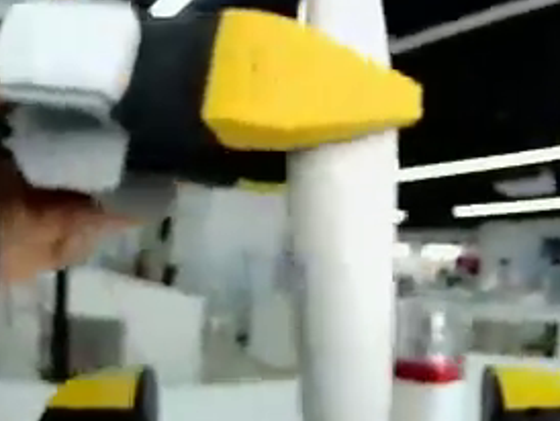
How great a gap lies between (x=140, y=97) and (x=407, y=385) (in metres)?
0.203

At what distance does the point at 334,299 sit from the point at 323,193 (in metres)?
0.023

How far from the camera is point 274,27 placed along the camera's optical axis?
8.4 centimetres

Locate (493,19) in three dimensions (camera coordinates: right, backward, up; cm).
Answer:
(135.9, -234.8, 122.6)

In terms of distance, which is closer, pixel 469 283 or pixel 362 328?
pixel 362 328

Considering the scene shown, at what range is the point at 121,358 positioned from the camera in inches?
61.93

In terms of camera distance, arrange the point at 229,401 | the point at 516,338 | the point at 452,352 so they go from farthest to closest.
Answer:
the point at 516,338, the point at 229,401, the point at 452,352

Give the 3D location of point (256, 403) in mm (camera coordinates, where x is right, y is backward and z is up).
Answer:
(-35, -529, -253)

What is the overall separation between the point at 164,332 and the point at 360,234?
183.5 centimetres

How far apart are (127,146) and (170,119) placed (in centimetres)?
1.5

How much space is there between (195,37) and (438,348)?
203mm

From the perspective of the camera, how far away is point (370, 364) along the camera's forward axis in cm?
9.4

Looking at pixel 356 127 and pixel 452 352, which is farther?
pixel 452 352

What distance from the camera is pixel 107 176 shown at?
0.326 ft

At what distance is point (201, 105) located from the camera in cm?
8.5

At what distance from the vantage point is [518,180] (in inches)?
176.19

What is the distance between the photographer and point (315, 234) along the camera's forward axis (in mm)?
95

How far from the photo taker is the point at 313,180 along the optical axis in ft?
0.307

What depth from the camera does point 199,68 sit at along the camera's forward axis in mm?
86

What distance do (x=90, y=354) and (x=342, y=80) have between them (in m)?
1.671

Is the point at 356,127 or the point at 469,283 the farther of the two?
the point at 469,283

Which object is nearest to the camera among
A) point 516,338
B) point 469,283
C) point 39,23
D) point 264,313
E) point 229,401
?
point 39,23

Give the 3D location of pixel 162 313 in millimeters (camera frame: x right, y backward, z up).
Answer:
(-510, -1792, -447)
